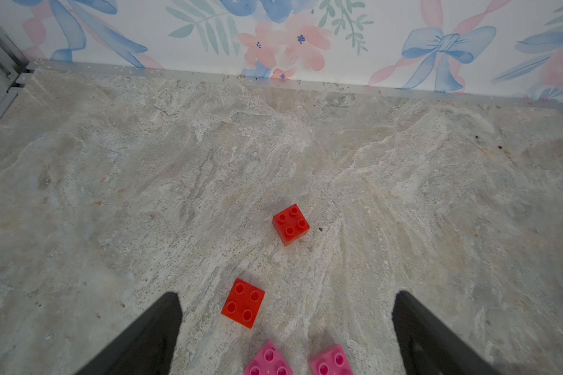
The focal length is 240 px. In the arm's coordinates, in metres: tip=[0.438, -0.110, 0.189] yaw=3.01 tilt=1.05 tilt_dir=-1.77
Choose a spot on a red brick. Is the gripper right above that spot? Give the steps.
Red brick: pixel (242, 302)
Going straight down, the gripper lands at: (267, 319)
Gap right in the picture ≈ -0.025 m
Gap up in the picture ≈ 0.013 m
Picture right, in the arm's axes = (cos(yaw), sin(yaw)) = (cos(3.01), sin(3.01)) = (-0.991, 0.131)
Picture up, in the arm's axes = (-sin(yaw), cos(yaw)) = (-0.131, -0.991)
Move = gap right · picture right + gap up · picture up = -0.025 · (-0.991, 0.131) + 0.013 · (-0.131, -0.991) = (0.023, -0.016) m
New position = tip + move = (0.438, -0.110) + (0.023, -0.016) = (0.461, -0.126) m
Distance to move = √(0.023² + (-0.016)²) = 0.028 m
Lined up (within 0.02 m)? 0.028 ≥ 0.02, so no
